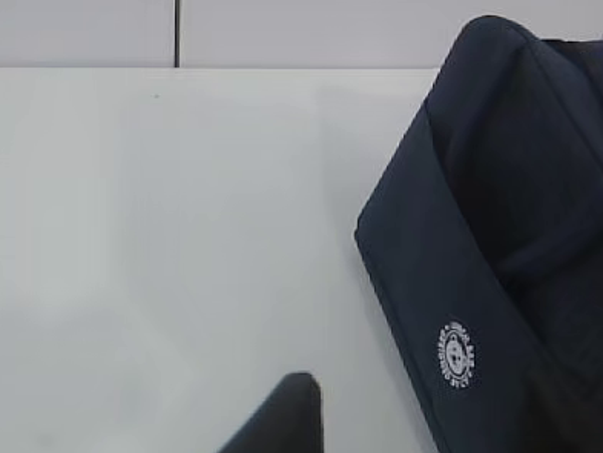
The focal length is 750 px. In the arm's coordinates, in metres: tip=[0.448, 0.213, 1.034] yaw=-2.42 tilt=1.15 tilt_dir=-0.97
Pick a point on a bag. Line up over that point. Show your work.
Bag: pixel (566, 224)
Spot straight below the gripper: below the picture
Gap right in the picture ≈ 0.099 m
Gap up in the picture ≈ 0.175 m
Picture right, in the arm's axes = (cos(yaw), sin(yaw)) = (cos(-2.42), sin(-2.42)) = (-0.751, -0.661)
Picture up, in the arm's axes = (-sin(yaw), cos(yaw)) = (0.661, -0.751)
Move = gap right × picture right + gap up × picture up = 0.099 × (-0.751, -0.661) + 0.175 × (0.661, -0.751) = (0.041, -0.197) m
Goal = tip + move = (0.448, 0.213) + (0.041, -0.197) = (0.489, 0.016) m
Distance to move = √(0.041² + (-0.197)²) = 0.201 m
Lined up before the move (within 0.02 m)? 0.201 ≥ 0.02, so no
